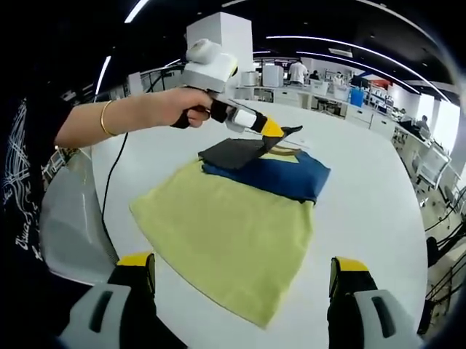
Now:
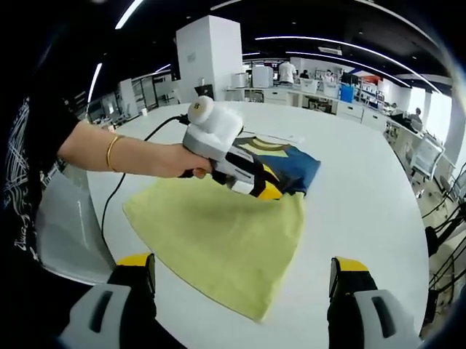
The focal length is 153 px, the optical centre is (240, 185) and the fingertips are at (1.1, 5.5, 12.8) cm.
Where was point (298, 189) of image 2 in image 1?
[307, 197]
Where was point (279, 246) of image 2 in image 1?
[287, 255]
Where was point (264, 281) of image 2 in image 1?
[271, 289]
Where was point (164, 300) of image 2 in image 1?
[172, 304]
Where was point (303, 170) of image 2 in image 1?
[314, 177]
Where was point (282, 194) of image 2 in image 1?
[292, 202]
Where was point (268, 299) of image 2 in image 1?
[274, 307]
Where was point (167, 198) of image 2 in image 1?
[176, 198]
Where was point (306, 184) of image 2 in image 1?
[316, 192]
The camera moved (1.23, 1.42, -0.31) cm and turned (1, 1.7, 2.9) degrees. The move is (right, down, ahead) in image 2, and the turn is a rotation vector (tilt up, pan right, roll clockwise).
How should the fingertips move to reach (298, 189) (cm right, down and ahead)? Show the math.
In image 1: (307, 197)
Lens distortion: small
Without the rotation = (307, 197) rotated by (-1, -1.7, -2.9) degrees = (302, 196)
Parallax in y = 196 − 189 = 7 px, too small to triangulate
Depth by eye ≈ 28.9 cm
Right of the camera ≈ 11.4 cm
Down from the camera ≈ 0.7 cm
Offset = (right, down, depth) − fingertips = (11.4, 0.7, 28.9) − (1.1, 5.5, 12.8) = (10.3, -4.8, 16.1) cm
Would closing now pinch that exact spot? no
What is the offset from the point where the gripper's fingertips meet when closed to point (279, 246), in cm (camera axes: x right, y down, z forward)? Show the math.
In image 1: (287, 255)
Lens distortion: too large to triangulate
Depth by eye ≈ 21.0 cm
Right of the camera ≈ 5.7 cm
Down from the camera ≈ 9.1 cm
Offset = (right, down, depth) − fingertips = (5.7, 9.1, 21.0) − (1.1, 5.5, 12.8) = (4.6, 3.6, 8.2) cm
Would closing now pinch that exact spot? no
